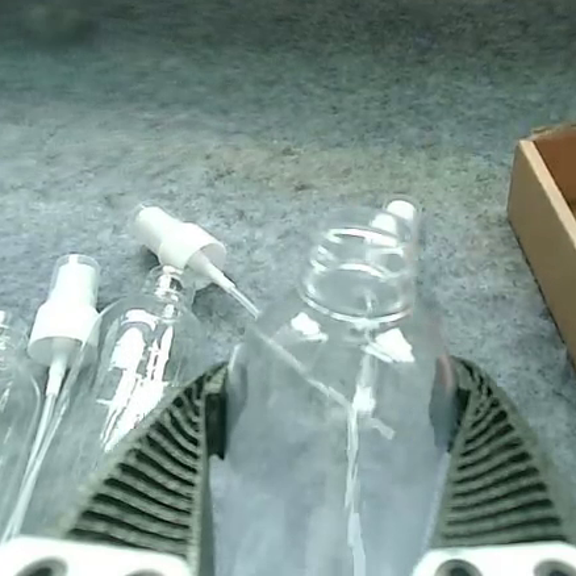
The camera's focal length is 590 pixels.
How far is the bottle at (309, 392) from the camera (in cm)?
11.5
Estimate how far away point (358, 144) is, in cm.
30.0
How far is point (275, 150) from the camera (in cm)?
30.0
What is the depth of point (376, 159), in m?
0.292
